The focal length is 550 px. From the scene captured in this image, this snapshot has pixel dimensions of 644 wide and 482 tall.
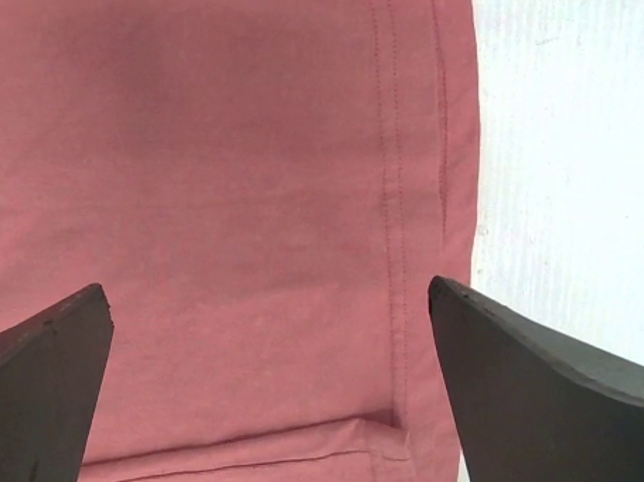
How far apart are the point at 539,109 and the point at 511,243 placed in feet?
0.181

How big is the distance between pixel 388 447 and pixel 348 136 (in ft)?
0.491

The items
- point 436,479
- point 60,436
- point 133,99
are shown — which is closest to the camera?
point 60,436

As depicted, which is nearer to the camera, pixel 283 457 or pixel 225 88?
pixel 225 88

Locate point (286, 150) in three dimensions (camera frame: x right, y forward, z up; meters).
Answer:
(-0.014, 0.207, 0.034)

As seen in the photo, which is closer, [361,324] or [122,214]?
[122,214]

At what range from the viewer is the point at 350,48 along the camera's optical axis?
197mm

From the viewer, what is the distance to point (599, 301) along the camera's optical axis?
0.251 m

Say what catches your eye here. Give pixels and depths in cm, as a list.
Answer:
- stitched hem [394, 235]: 22.6 cm

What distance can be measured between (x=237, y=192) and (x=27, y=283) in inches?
3.68

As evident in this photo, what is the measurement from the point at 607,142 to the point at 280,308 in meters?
0.145

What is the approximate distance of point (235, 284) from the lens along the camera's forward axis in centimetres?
22.5

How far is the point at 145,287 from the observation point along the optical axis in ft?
0.724

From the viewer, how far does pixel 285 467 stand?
0.263 m

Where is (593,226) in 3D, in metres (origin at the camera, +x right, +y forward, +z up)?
(0.111, 0.237, 0.006)

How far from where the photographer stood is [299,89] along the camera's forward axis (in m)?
0.199

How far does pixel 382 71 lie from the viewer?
0.201 m

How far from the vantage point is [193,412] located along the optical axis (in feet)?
0.808
